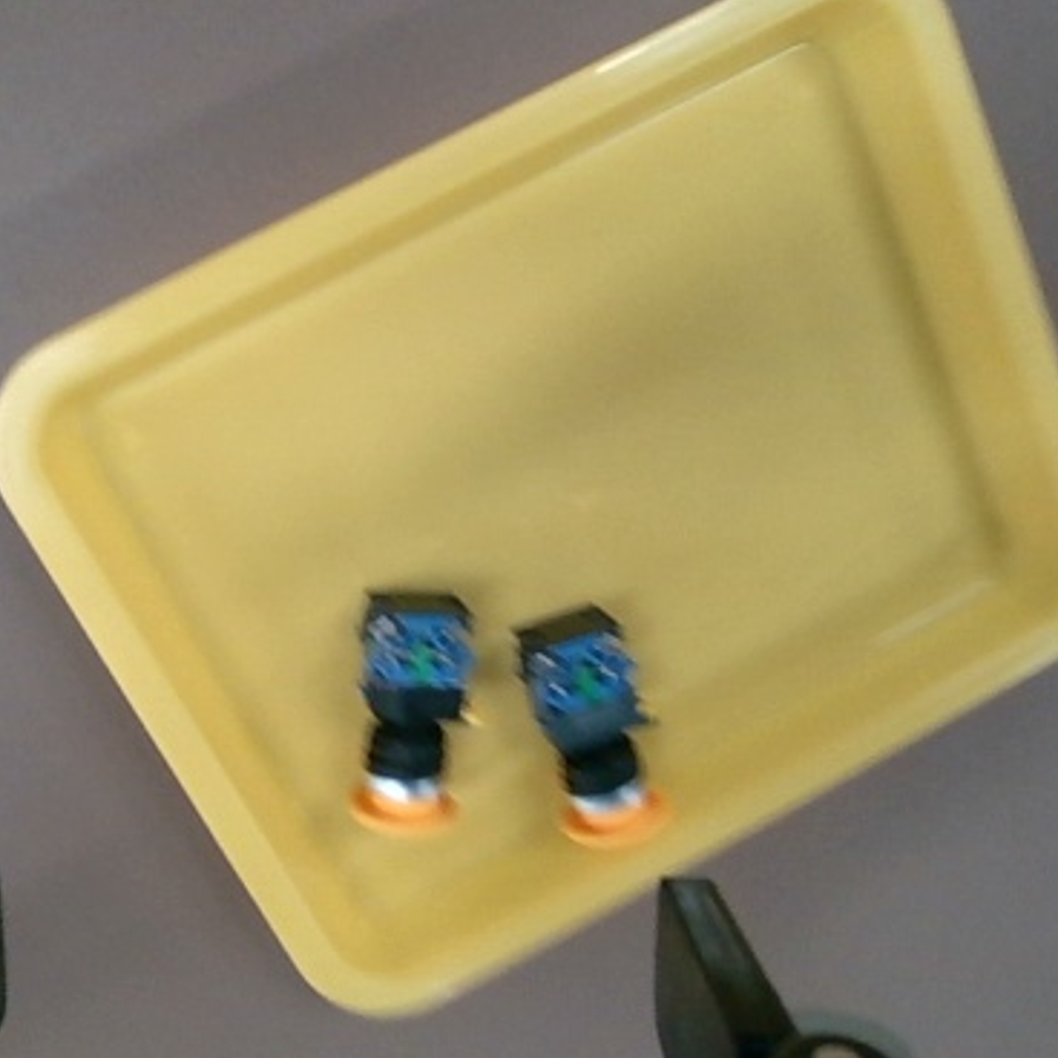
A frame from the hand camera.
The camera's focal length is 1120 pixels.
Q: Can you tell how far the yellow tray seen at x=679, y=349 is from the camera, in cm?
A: 39.4 cm from the camera.
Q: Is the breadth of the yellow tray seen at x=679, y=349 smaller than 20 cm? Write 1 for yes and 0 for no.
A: 0
